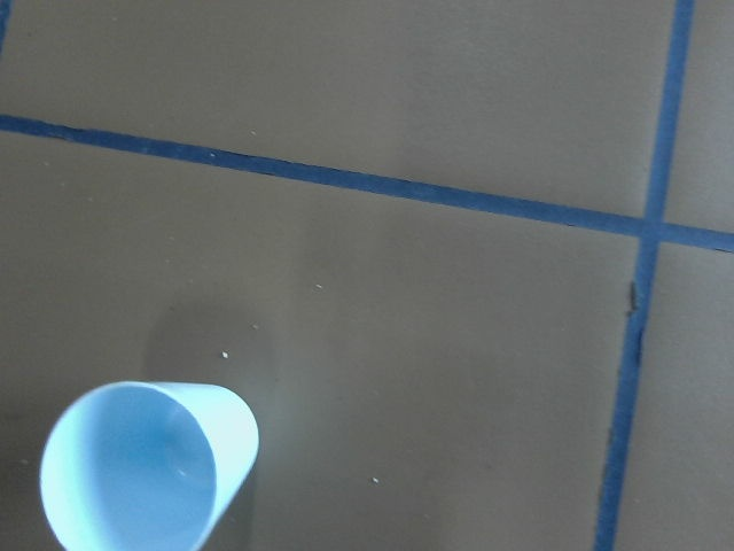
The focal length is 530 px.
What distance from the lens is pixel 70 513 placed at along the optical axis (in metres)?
0.226

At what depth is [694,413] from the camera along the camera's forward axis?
27.6 cm

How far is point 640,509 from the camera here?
0.275 metres

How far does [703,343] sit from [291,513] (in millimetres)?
238

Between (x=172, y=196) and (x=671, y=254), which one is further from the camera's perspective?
(x=172, y=196)

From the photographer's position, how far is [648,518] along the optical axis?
27.4cm

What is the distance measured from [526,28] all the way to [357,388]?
0.222 metres

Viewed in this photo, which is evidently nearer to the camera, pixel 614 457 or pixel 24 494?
pixel 614 457

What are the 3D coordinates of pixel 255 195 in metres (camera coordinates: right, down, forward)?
(-0.064, -0.045, 0.303)

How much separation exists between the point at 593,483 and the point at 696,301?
0.111 m

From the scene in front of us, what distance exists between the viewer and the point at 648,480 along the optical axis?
276mm

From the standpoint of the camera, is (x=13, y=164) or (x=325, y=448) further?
(x=13, y=164)

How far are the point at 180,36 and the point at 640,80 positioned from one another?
264 millimetres

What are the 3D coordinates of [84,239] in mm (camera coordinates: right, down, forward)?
(-165, -20, 309)

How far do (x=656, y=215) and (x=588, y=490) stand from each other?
5.95 inches

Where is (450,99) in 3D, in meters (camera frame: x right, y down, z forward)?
(0.047, -0.098, 0.297)

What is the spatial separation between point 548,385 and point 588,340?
0.032 m

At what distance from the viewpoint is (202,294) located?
0.301 metres

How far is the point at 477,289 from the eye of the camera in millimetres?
289

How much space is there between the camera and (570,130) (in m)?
0.291

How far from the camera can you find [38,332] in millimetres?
307
